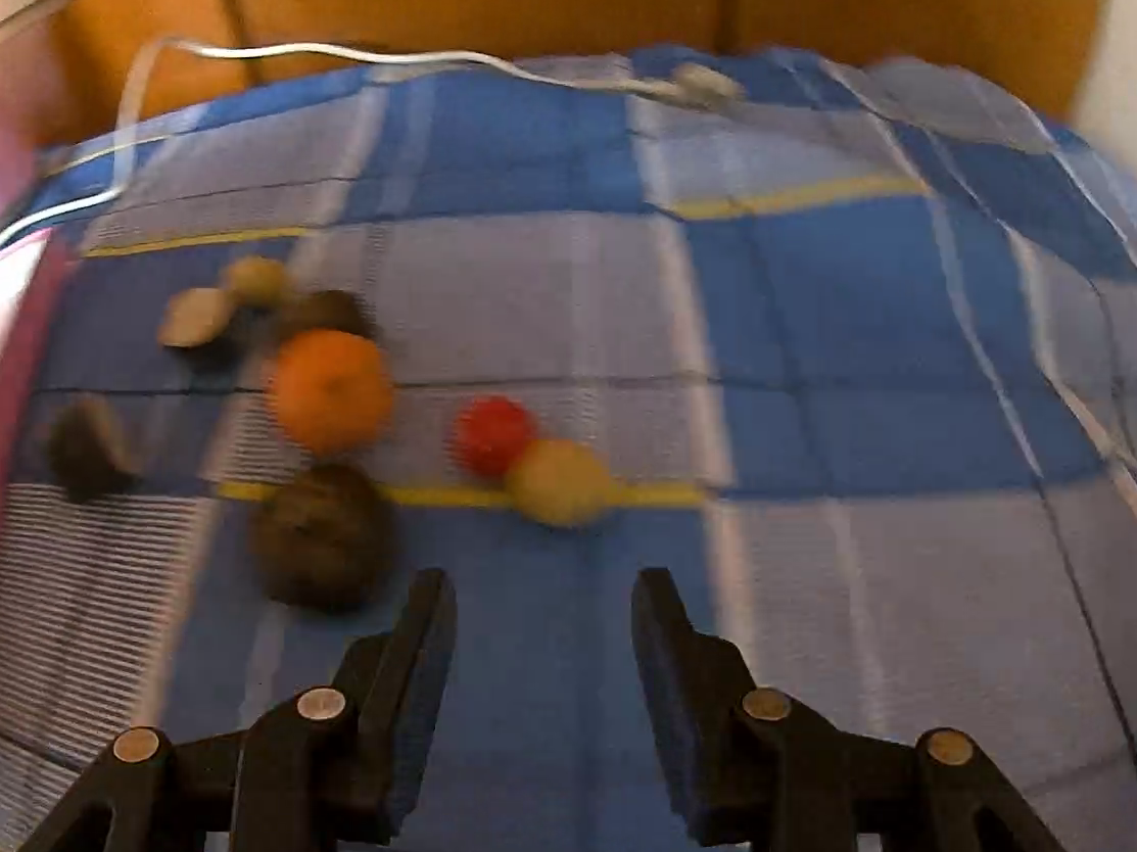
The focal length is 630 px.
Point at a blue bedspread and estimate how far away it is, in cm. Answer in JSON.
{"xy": [944, 425], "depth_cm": 20.1}
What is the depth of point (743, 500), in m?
0.187
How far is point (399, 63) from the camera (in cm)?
38.8
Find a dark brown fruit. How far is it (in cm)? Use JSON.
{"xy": [326, 531], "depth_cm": 16.1}
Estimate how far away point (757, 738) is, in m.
0.069
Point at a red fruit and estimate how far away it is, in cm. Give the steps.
Position in the image: (495, 429)
Edge pixels: (461, 467), (517, 402)
Span in pixels = sqrt((517 - 461)**2 + (467 - 402)**2) = 86 px
Physical span ~ 2.6 cm
Depth = focal length * physical span / span in pixels = 630 * 2.6 / 86 = 19.0 cm
